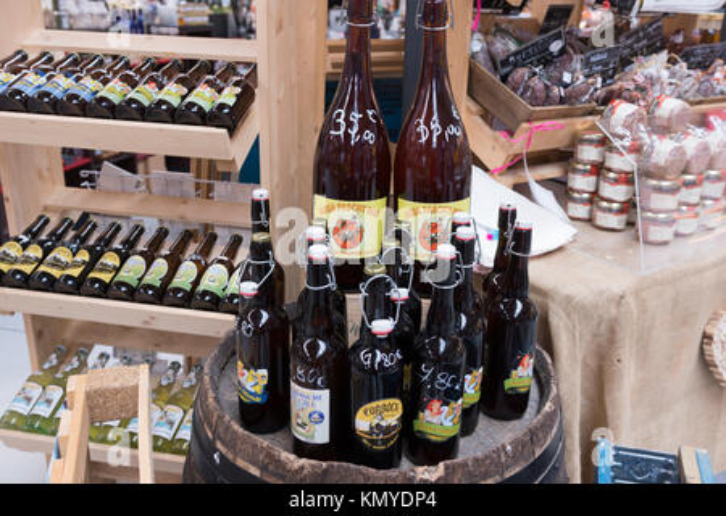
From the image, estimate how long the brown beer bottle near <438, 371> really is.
about 33 cm
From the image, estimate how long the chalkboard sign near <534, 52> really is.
about 16 cm
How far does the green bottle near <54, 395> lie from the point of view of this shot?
about 245 cm
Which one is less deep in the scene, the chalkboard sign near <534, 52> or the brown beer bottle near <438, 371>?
the brown beer bottle
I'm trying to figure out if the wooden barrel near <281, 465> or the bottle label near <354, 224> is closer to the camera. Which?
the wooden barrel
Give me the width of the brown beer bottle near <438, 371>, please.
about 8 cm
